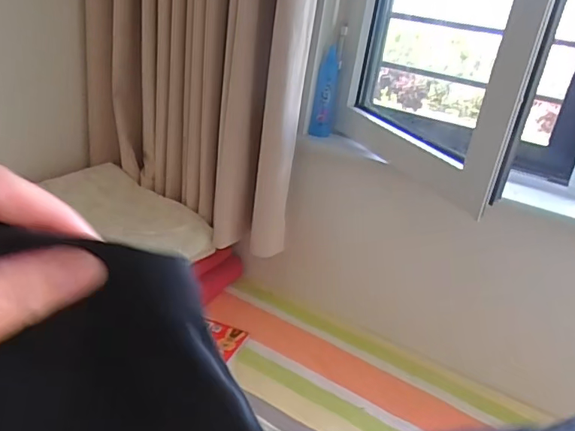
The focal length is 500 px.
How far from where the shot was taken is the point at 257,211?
1.199 m

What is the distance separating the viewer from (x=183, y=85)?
4.014 ft

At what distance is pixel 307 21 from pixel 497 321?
798mm

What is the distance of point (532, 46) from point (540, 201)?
0.504m

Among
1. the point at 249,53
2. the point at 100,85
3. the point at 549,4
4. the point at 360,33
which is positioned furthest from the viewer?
the point at 100,85

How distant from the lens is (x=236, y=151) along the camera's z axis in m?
1.159

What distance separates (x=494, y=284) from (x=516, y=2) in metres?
0.658

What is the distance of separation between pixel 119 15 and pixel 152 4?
0.129 metres

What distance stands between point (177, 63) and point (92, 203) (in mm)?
468

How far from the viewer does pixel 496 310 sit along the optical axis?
45.98 inches

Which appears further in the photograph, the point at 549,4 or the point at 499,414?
the point at 499,414

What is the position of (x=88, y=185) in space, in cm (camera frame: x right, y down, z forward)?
(-54.8, -8.4, 138.0)

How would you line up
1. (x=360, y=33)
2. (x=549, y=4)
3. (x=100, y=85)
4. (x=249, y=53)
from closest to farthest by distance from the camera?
(x=549, y=4) < (x=249, y=53) < (x=360, y=33) < (x=100, y=85)

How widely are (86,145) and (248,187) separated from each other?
22.52 inches

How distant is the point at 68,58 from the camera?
132.1 centimetres

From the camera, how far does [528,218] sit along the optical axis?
3.647ft

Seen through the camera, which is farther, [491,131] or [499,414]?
[499,414]

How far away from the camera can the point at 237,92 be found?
3.625 feet

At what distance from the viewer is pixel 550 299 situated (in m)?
1.114

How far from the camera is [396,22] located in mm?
1604

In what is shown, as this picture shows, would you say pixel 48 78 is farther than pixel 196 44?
Yes

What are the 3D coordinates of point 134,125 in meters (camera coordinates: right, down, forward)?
(-0.416, -0.243, 1.359)

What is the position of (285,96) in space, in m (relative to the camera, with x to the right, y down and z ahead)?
(-0.005, -0.255, 1.073)
